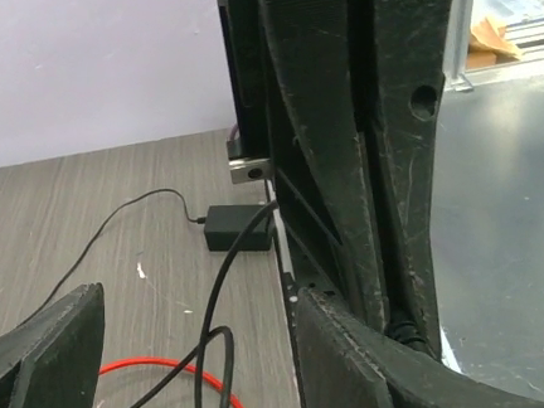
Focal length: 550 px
How far into the scene is the spot at (369, 359), counting from the camera?
Options: 1.7 inches | 3.6 inches | 7.6 inches
3.6 inches

Let me know the depth of the spot at (525, 145).
Options: 13.0 inches | 27.6 inches
27.6 inches

Which sits further from the lens, the spot at (421, 256) or the spot at (126, 145)?
Options: the spot at (126, 145) | the spot at (421, 256)
the spot at (126, 145)

From where the camera is, is the spot at (207, 194) the more distant one compared to the spot at (367, 343)?
Options: No | Yes
Yes

Let me know the depth of the spot at (239, 398).
Options: 5.4 inches | 18.0 inches | 8.1 inches | 12.1 inches
18.0 inches

What is the Euclidean distance between the spot at (207, 194) and the spot at (126, 145)?
Options: 5.0 inches | 7.9 inches
7.9 inches

Judging from the image, how far is the spot at (421, 256) from the spot at (367, 343)?
Options: 6.0 inches | 12.6 inches | 2.8 inches | 1.3 inches
2.8 inches

